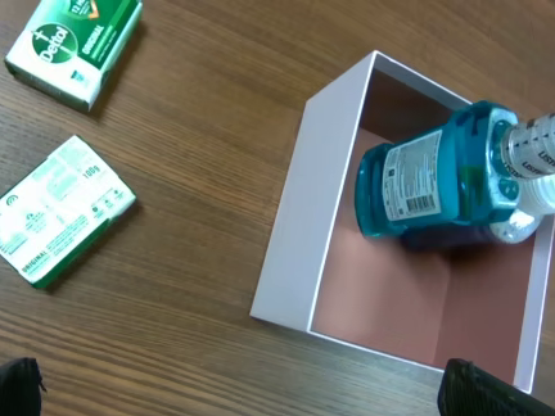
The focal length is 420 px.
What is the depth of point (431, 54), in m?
0.41
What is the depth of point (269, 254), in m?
0.33
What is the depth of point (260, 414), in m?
0.32
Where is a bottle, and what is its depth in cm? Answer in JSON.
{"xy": [440, 179], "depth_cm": 27.2}
